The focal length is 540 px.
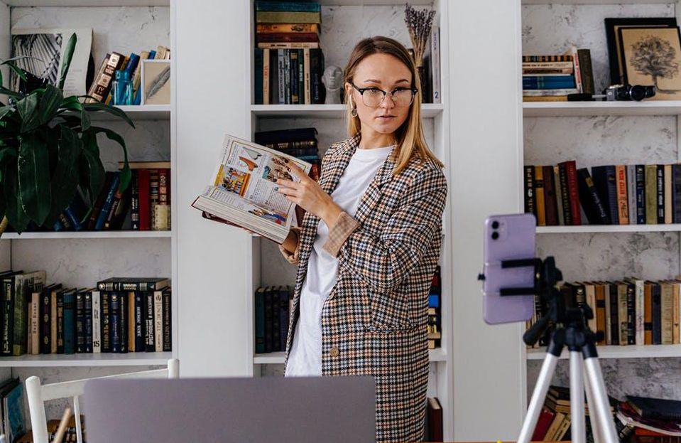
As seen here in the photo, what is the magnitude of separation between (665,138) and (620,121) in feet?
0.71

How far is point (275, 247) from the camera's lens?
2469mm

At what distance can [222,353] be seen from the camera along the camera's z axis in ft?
7.01

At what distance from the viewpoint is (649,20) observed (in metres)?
2.38

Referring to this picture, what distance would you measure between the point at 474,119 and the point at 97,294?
65.4 inches

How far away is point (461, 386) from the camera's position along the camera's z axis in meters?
2.16

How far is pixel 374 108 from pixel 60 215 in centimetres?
134

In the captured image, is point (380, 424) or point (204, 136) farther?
point (204, 136)

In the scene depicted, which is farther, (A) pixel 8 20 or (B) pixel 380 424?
(A) pixel 8 20

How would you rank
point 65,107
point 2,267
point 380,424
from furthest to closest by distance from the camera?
1. point 2,267
2. point 65,107
3. point 380,424

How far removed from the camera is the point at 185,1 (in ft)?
7.00

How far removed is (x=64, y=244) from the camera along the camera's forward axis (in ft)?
8.00

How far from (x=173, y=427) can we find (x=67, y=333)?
1769mm

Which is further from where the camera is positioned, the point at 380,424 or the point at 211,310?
the point at 211,310

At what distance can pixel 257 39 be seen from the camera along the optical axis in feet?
7.30

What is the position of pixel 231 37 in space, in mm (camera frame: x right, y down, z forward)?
(-430, -723, 2143)

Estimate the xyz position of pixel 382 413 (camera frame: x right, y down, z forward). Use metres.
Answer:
(0.11, 0.52, 1.49)

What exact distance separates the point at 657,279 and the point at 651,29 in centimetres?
110

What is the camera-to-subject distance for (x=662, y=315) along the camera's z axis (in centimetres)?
226

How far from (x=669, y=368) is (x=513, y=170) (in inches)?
48.9

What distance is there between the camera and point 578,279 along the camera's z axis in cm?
245

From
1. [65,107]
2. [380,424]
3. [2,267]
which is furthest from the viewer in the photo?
[2,267]

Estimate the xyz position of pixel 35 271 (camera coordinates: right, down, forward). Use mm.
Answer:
(-1352, 221, 2418)
